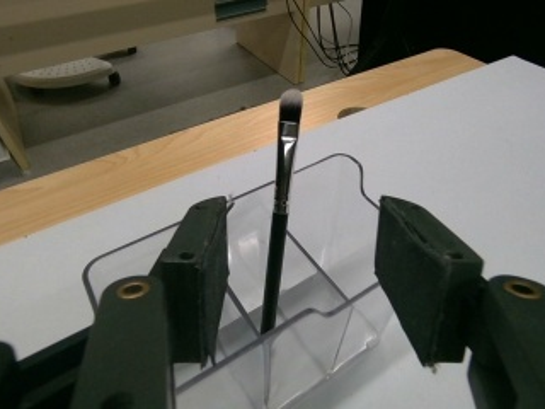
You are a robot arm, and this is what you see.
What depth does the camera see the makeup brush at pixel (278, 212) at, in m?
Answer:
0.165
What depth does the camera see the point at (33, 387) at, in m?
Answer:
0.060
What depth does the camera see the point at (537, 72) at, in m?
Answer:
0.464
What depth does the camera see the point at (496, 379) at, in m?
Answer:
0.064
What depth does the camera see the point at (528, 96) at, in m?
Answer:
0.424
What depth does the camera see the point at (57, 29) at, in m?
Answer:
1.086
